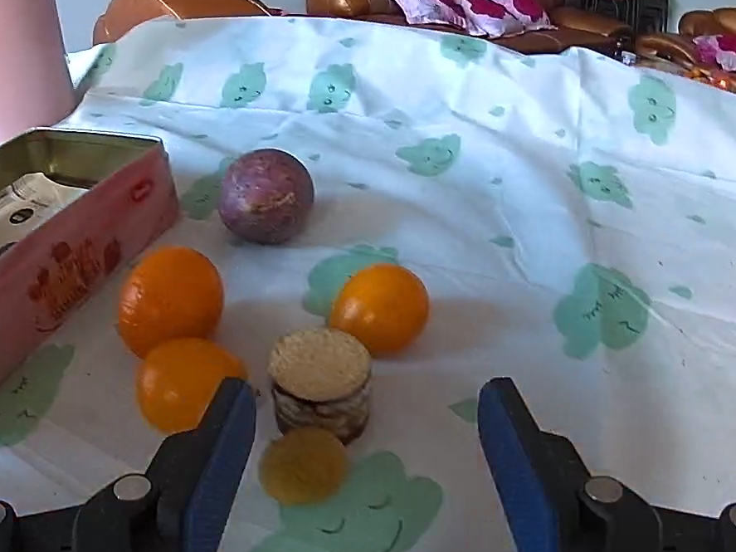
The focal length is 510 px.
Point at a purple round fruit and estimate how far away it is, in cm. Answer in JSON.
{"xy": [267, 192], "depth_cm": 24.2}
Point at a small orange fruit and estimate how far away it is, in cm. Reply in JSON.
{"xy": [382, 305], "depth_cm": 19.1}
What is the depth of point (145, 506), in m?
0.07
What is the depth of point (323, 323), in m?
0.22
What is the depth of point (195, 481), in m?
0.08
